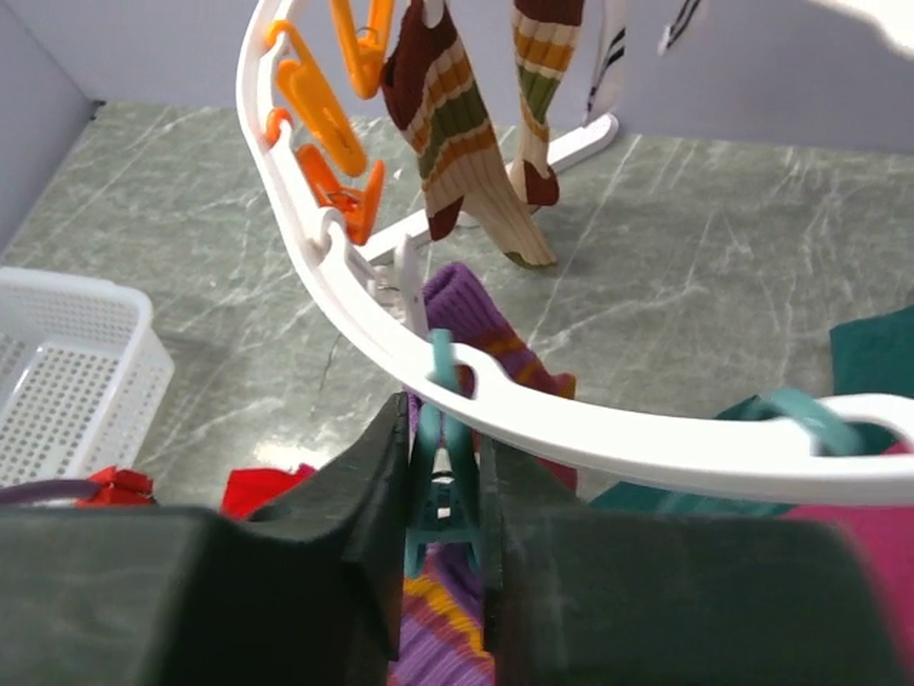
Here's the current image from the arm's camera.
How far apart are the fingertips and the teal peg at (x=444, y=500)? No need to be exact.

The fingertips are 3 centimetres from the teal peg at (x=444, y=500).

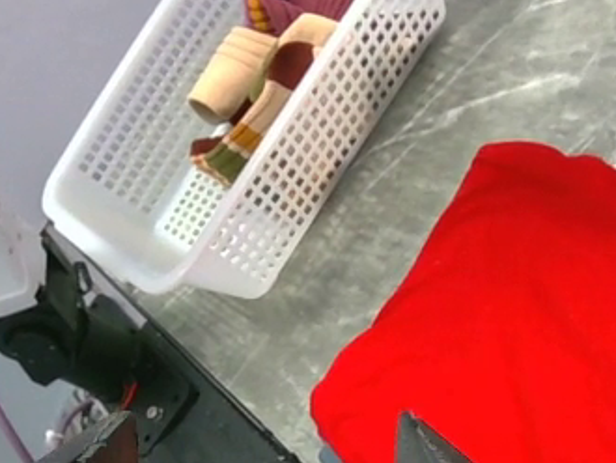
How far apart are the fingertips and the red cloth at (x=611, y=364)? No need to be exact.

The fingertips are 26 centimetres from the red cloth at (x=611, y=364).

